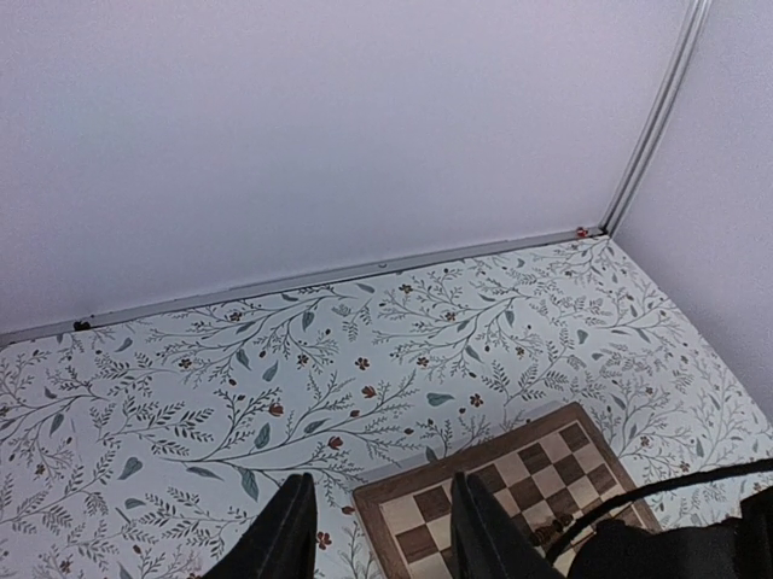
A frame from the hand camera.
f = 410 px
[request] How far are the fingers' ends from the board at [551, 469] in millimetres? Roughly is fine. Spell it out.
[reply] three hundred sixty-five millimetres
